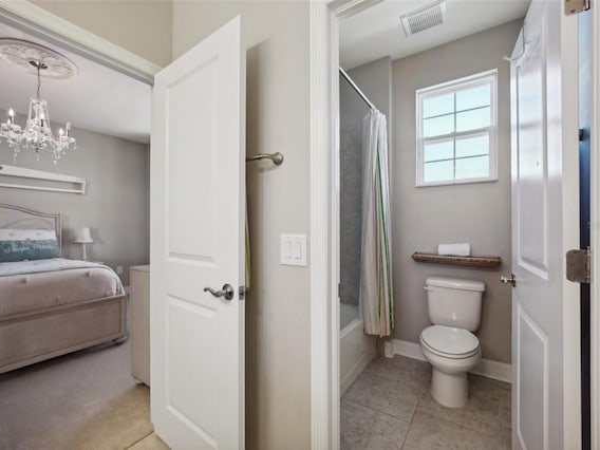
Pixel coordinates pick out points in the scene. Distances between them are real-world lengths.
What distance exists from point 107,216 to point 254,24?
187 inches

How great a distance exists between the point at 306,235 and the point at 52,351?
2701mm

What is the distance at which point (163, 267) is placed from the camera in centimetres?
148

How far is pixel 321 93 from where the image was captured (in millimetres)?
1101

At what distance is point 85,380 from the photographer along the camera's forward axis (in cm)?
216

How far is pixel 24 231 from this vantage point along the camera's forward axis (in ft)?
12.0

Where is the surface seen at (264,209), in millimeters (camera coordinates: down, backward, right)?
(-70, -1286, -165)

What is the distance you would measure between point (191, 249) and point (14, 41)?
255 cm

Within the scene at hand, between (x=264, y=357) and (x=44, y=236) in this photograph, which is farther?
(x=44, y=236)

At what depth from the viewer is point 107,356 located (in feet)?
8.43

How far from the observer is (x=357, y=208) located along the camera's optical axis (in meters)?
2.44

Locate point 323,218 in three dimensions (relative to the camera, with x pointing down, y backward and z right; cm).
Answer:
(-3, -110, 9)

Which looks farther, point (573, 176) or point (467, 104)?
point (467, 104)

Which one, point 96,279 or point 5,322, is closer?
point 5,322

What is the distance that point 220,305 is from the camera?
1.19 meters

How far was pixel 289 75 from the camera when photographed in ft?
3.95

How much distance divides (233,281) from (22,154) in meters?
4.70

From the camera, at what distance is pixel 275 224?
49.4 inches

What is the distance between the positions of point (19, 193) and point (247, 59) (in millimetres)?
4462

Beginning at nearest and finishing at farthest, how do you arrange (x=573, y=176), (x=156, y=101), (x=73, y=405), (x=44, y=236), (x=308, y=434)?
(x=573, y=176) < (x=308, y=434) < (x=156, y=101) < (x=73, y=405) < (x=44, y=236)

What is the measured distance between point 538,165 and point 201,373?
160 centimetres

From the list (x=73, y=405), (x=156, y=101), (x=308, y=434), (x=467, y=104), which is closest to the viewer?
(x=308, y=434)

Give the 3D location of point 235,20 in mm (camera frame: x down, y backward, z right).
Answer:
(-820, -1131, -264)
